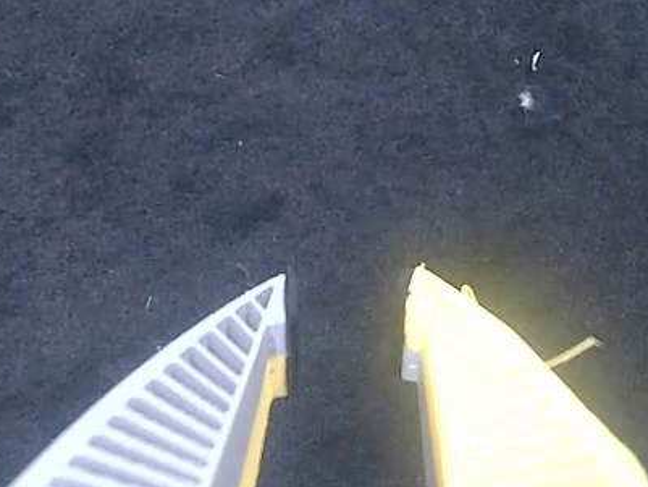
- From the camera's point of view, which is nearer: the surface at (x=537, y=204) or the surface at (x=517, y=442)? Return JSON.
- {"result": "surface at (x=517, y=442)"}
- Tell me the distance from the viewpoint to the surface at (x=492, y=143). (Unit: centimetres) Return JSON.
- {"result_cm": 21.8}
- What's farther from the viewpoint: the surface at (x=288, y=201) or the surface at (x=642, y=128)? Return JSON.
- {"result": "surface at (x=642, y=128)"}
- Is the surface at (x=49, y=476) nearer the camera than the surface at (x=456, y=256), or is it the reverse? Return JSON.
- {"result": "surface at (x=49, y=476)"}
